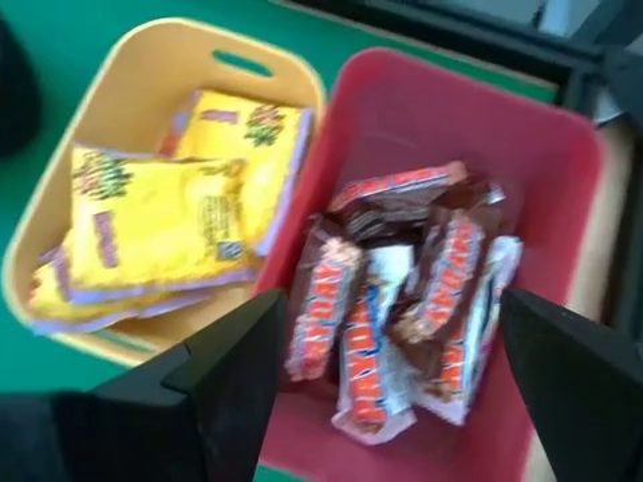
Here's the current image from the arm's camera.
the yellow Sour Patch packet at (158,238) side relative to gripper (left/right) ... left
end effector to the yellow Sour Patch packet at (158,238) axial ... 9.5 cm
